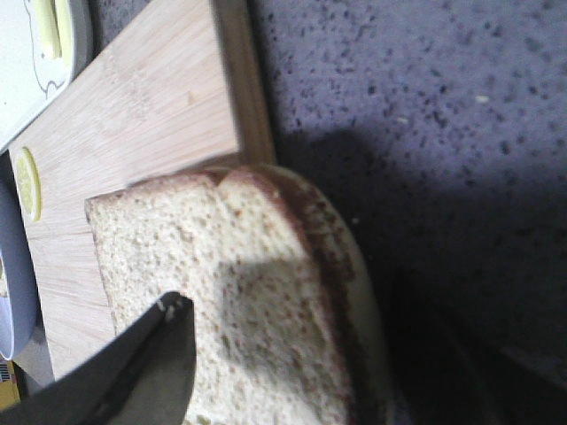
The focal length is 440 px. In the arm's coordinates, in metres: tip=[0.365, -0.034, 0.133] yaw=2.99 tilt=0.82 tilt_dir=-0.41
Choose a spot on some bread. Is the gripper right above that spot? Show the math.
Bread: pixel (270, 269)
Where the gripper would land: (291, 321)
Gap right in the picture ≈ -0.003 m
Gap up in the picture ≈ 0.015 m
Picture right, in the arm's axes = (cos(yaw), sin(yaw)) = (cos(2.99), sin(2.99)) = (-0.989, 0.151)
Picture up, in the arm's axes = (-sin(yaw), cos(yaw)) = (-0.151, -0.989)
Move = gap right × picture right + gap up × picture up = -0.003 × (-0.989, 0.151) + 0.015 × (-0.151, -0.989) = (0.001, -0.015) m
Target = tip + move = (0.365, -0.034) + (0.001, -0.015) = (0.366, -0.049) m
Distance to move = √(0.001² + (-0.015)²) = 0.015 m
Lined up (within 0.02 m)? 0.015 < 0.02, so yes
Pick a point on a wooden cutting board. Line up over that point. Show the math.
Wooden cutting board: pixel (168, 101)
Where the gripper would land: (291, 321)
Gap right in the picture ≈ -0.081 m
Gap up in the picture ≈ 0.062 m
Picture right, in the arm's axes = (cos(yaw), sin(yaw)) = (cos(2.99), sin(2.99)) = (-0.989, 0.151)
Picture up, in the arm's axes = (-sin(yaw), cos(yaw)) = (-0.151, -0.989)
Move = gap right × picture right + gap up × picture up = -0.081 × (-0.989, 0.151) + 0.062 × (-0.151, -0.989) = (0.071, -0.074) m
Target = tip + move = (0.365, -0.034) + (0.071, -0.074) = (0.436, -0.108) m
Distance to move = √(0.071² + (-0.074)²) = 0.103 m
Lined up to begin with (within 0.02 m)? 0.103 ≥ 0.02, so no
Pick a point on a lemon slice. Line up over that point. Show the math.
Lemon slice: pixel (27, 172)
Where the gripper would land: (291, 321)
Gap right in the picture ≈ -0.291 m
Gap up in the picture ≈ 0.022 m
Picture right, in the arm's axes = (cos(yaw), sin(yaw)) = (cos(2.99), sin(2.99)) = (-0.989, 0.151)
Picture up, in the arm's axes = (-sin(yaw), cos(yaw)) = (-0.151, -0.989)
Move = gap right × picture right + gap up × picture up = -0.291 × (-0.989, 0.151) + 0.022 × (-0.151, -0.989) = (0.284, -0.066) m
Target = tip + move = (0.365, -0.034) + (0.284, -0.066) = (0.649, -0.100) m
Distance to move = √(0.284² + (-0.066)²) = 0.292 m
Lined up to begin with (within 0.02 m)? 0.292 ≥ 0.02, so no
